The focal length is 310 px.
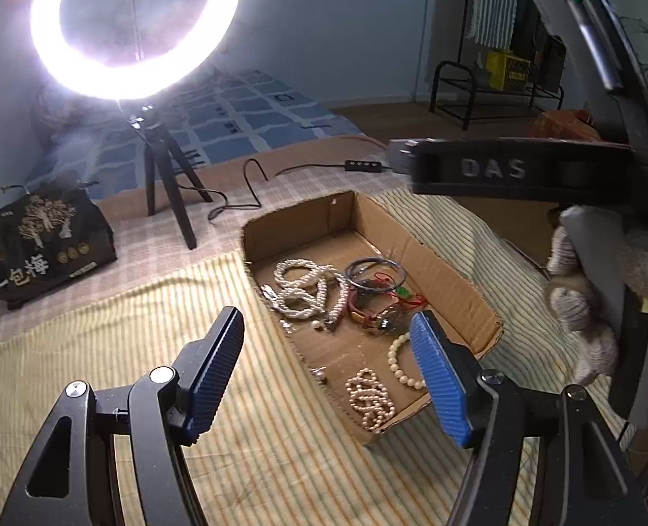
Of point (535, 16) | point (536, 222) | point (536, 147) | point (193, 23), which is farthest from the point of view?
point (535, 16)

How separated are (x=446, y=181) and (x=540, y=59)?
8.696 feet

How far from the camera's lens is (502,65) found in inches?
59.98

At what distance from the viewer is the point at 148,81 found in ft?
0.938

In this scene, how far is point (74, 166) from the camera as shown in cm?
62.8

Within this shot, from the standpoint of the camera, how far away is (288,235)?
0.389m

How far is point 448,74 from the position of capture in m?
1.760

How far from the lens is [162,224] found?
446 millimetres

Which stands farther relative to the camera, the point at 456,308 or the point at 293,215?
the point at 293,215

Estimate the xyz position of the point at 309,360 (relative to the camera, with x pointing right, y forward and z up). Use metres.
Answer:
(-0.014, 0.298, -0.096)

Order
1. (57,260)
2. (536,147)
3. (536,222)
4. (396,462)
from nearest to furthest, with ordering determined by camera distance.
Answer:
1. (536,147)
2. (396,462)
3. (57,260)
4. (536,222)

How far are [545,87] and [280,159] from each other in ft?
8.062

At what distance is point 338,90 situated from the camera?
5.667 ft

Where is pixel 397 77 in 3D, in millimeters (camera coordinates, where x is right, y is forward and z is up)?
(502, 1815, 1245)

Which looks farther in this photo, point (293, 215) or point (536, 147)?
point (293, 215)

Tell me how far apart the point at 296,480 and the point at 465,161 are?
262 millimetres

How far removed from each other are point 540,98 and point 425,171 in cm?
340.4

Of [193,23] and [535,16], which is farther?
[535,16]

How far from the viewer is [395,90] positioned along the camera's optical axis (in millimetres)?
1877

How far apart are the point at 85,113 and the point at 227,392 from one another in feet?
3.545

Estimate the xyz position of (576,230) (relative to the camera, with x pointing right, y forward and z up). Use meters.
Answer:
(0.114, 0.107, 0.011)

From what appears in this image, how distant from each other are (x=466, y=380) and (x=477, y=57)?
2630mm

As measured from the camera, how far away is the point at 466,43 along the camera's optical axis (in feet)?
5.599
